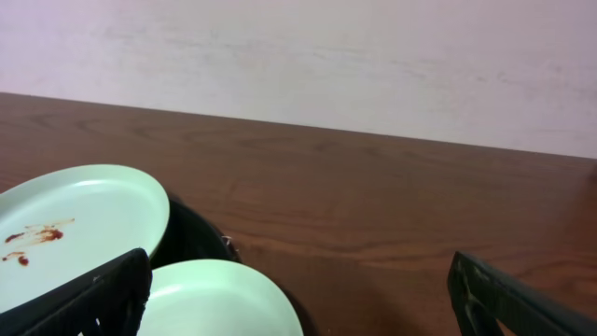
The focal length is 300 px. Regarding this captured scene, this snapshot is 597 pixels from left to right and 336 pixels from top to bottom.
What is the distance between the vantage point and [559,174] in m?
0.535

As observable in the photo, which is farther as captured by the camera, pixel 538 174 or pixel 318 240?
pixel 538 174

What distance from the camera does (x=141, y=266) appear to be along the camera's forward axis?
9.1cm

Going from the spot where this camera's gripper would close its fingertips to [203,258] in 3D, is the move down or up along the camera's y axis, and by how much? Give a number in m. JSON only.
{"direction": "down", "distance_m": 0.059}

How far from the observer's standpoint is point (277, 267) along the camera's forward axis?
31.0 cm

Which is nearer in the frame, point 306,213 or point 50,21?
point 306,213

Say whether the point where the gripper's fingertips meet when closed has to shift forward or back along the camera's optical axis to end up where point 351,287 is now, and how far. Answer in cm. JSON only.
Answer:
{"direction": "forward", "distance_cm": 20.0}

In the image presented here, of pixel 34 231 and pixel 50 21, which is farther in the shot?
pixel 50 21

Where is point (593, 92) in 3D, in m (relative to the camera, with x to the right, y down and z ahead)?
(0.528, -0.131, 0.532)

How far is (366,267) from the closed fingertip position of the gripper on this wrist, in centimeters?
24.6

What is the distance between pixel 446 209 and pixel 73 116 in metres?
0.683

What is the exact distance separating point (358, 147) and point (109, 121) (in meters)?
0.475

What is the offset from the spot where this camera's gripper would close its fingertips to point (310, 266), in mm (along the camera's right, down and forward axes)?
(15, 69, 219)

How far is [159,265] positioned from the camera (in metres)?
0.295

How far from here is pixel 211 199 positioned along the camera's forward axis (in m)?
0.397

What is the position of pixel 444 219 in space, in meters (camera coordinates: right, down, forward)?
(0.196, 0.070, 0.397)

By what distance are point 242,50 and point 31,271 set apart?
432 mm

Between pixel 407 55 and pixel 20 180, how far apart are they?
0.614 meters

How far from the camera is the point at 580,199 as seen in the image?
467 millimetres

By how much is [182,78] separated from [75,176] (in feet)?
0.996

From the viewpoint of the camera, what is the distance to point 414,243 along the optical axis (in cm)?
35.6

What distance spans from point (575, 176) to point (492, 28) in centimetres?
30.0

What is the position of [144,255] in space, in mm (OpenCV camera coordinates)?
(-47, 27, 93)

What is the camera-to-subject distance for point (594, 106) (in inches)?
21.40

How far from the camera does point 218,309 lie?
0.816ft
